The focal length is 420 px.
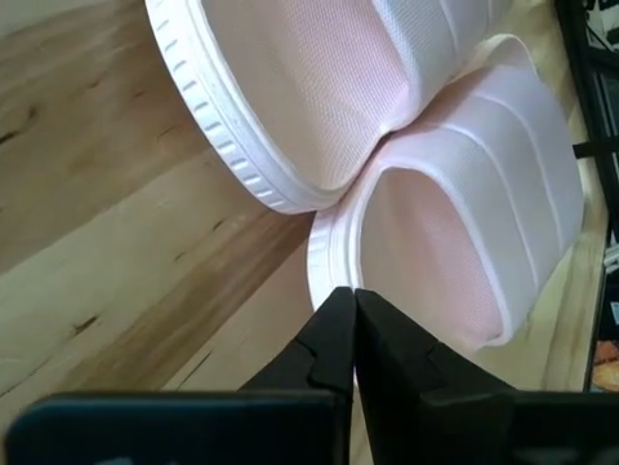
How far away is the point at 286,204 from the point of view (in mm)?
117

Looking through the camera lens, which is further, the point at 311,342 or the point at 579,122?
the point at 579,122

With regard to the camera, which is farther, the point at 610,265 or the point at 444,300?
the point at 610,265

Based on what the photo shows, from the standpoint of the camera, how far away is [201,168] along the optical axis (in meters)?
0.122

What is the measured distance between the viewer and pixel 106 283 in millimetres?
100

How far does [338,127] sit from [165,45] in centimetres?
5.4

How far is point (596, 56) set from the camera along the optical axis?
0.467m

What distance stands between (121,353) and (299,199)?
0.058m

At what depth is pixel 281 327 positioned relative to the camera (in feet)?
0.442

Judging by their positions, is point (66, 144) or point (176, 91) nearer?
point (66, 144)

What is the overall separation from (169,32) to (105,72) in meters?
0.021

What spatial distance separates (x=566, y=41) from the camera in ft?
1.546

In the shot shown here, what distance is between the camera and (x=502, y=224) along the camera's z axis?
140 mm

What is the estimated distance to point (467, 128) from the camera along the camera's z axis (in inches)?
5.43

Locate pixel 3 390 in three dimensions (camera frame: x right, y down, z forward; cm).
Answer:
(-6.1, 3.1, 8.4)

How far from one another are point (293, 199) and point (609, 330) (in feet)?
2.324

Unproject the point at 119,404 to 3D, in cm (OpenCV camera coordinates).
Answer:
(-1.6, 1.4, 3.5)
